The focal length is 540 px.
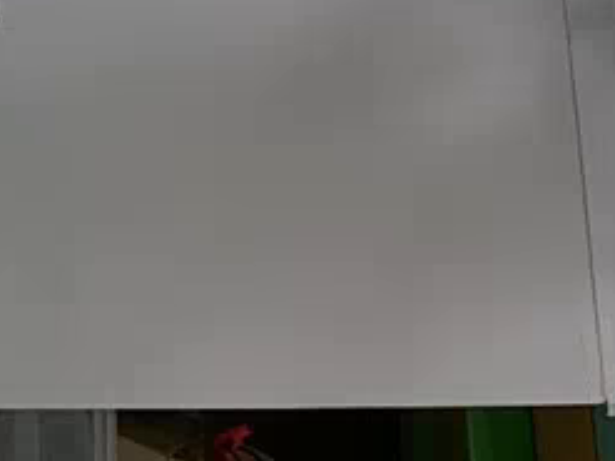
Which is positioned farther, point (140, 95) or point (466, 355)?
point (140, 95)

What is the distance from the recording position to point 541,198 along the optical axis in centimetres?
40.5

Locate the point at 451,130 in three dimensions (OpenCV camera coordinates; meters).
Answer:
(0.108, -0.075, 0.416)

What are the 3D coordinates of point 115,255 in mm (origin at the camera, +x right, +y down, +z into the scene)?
(-153, 20, 418)

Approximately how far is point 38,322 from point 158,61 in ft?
0.769

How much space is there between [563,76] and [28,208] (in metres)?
0.431

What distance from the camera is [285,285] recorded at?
407 millimetres

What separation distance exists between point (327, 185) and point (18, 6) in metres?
0.316

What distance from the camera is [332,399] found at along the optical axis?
0.393m

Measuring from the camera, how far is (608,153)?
408mm

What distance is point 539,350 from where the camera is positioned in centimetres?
39.1

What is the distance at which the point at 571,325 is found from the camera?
392 mm

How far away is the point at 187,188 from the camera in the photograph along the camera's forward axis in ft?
1.386

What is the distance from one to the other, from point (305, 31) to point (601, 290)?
0.294m

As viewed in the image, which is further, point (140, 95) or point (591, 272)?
point (140, 95)

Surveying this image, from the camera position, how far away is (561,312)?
0.394 meters

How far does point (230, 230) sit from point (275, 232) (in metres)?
0.035

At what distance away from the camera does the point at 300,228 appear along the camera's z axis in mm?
412

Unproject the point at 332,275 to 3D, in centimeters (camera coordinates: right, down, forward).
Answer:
(1.8, 3.4, 40.6)

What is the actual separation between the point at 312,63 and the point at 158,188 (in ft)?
0.516
